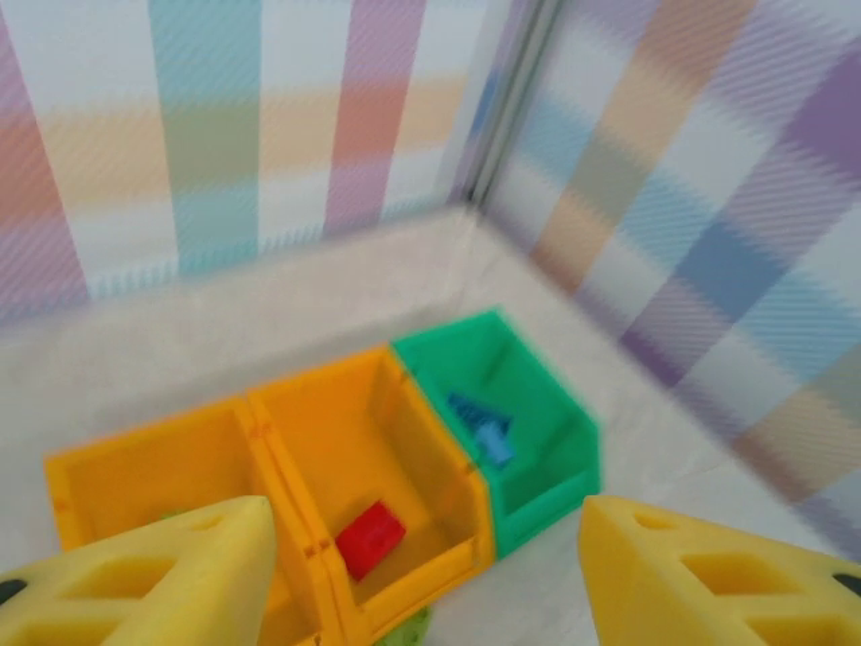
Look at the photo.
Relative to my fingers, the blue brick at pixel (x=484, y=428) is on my right.
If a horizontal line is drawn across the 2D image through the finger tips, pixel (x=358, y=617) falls below it.
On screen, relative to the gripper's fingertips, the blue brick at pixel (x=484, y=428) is higher.
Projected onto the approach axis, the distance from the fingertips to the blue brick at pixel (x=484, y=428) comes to 10.6 inches.
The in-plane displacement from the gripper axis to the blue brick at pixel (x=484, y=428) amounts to 1.9 inches right and 7.2 inches down.
